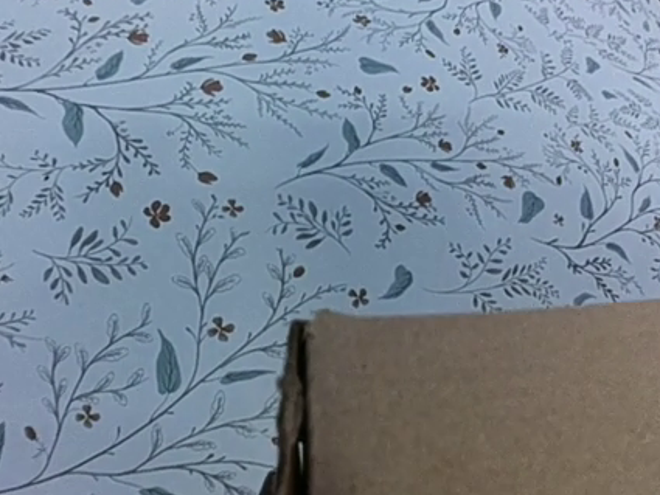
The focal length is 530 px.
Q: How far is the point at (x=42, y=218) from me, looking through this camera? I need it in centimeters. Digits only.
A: 28.2
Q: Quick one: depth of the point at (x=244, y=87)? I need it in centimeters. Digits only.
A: 35.7
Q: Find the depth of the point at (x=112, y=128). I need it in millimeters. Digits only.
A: 318
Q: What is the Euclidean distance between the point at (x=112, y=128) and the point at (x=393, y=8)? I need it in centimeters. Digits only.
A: 26.7
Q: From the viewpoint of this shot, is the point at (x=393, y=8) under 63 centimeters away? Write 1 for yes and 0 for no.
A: 1
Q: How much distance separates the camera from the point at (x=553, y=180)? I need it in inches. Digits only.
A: 15.6
